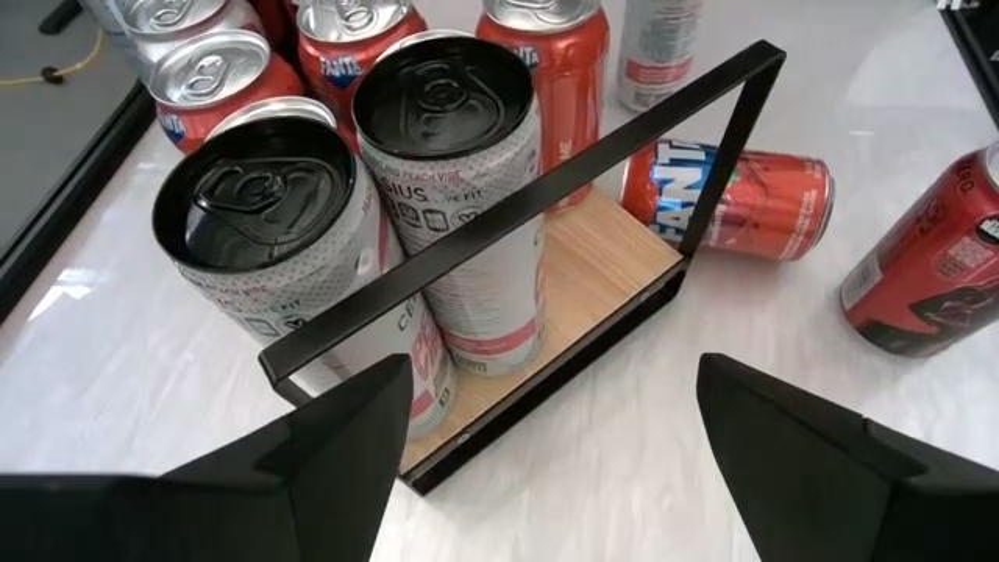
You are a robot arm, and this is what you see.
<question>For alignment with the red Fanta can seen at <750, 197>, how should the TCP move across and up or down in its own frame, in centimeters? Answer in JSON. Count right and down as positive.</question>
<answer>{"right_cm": 13.4, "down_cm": -0.3}</answer>
